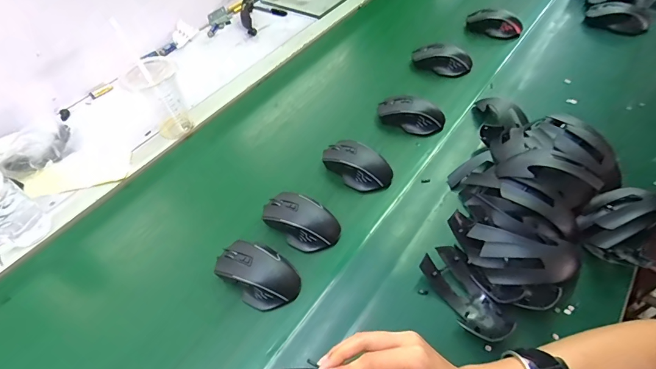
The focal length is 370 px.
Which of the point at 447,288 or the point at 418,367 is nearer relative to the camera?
the point at 418,367

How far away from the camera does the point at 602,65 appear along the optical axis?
79.5 centimetres

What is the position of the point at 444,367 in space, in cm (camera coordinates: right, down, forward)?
(10.1, 16.0, 31.8)

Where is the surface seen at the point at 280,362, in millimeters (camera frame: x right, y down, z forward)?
(-55, 205, 412)

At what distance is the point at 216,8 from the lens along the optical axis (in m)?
0.96

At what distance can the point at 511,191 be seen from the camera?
19.02 inches

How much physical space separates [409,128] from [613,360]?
428 millimetres

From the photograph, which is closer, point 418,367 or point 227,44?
point 418,367

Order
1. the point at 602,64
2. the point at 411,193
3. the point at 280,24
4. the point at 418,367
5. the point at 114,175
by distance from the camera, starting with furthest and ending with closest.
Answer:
the point at 280,24 > the point at 602,64 > the point at 114,175 > the point at 411,193 > the point at 418,367

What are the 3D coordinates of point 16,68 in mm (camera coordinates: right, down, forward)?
(-581, -216, 674)

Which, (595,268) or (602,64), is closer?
(595,268)

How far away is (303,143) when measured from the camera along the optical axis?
2.400ft

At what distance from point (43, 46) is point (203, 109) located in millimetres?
311

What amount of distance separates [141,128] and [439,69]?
60.5 cm

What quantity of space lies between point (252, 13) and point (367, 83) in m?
0.36

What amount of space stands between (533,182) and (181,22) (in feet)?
2.80

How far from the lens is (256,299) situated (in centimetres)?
46.0

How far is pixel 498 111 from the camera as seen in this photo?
64.9cm

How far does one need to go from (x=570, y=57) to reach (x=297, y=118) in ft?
1.98

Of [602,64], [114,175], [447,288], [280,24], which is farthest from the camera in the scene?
[280,24]

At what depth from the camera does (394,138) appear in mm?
668

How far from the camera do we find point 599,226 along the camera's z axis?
486 mm

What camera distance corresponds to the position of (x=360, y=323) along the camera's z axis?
45.1 cm
